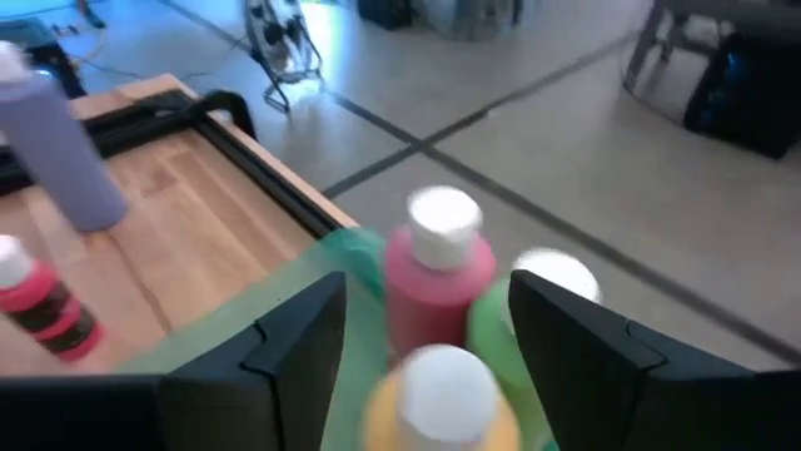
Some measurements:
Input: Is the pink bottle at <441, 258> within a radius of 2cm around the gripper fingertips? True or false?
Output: False
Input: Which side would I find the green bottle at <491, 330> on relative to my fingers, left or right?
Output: Right
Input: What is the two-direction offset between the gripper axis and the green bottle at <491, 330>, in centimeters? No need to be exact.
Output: 2cm to the right, then 4cm down
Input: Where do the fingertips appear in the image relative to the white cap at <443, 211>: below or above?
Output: Below
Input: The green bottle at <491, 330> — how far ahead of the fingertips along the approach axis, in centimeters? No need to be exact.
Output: 3cm
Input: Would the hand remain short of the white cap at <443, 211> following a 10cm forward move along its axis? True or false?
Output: False
